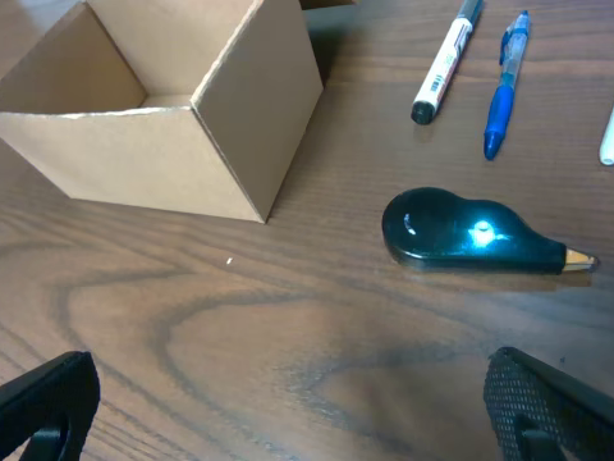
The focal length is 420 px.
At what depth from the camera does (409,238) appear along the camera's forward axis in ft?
0.712

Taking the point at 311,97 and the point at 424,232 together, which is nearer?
the point at 424,232

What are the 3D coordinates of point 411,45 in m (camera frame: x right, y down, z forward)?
(0.083, -0.149, 0.336)

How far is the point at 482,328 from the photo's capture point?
0.655ft

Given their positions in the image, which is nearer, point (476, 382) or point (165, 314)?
point (476, 382)

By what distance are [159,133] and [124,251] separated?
0.380 feet

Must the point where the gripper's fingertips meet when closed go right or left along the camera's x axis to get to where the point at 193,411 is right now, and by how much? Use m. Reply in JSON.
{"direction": "left", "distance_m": 0.054}

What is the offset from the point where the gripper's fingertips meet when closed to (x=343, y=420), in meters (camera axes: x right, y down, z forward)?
(0.022, 0.053, 0.098)

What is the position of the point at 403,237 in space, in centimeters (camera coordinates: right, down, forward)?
(5.0, 0.4, 21.9)

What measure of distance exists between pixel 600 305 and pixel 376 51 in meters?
0.249

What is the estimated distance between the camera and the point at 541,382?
78mm

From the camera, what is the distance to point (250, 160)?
0.803ft

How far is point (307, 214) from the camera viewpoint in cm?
26.7

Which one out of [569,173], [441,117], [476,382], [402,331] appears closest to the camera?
[476,382]

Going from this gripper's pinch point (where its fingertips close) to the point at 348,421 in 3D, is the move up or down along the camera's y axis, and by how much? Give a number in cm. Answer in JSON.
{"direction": "down", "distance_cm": 5.4}

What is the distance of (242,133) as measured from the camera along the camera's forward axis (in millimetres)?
234

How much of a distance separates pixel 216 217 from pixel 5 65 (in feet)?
1.706

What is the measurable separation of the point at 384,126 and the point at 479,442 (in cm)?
20.1

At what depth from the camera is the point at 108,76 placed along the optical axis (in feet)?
1.181

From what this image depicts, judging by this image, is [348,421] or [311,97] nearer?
[348,421]

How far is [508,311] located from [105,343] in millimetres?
229

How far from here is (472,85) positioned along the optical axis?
29.3cm

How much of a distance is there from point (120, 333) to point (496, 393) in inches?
8.94

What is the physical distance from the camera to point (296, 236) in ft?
0.851

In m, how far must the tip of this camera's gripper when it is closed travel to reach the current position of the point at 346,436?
0.113

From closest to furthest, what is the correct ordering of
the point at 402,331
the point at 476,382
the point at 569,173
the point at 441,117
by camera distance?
the point at 476,382 → the point at 402,331 → the point at 569,173 → the point at 441,117

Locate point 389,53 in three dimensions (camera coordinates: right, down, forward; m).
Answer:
(0.067, -0.144, 0.339)
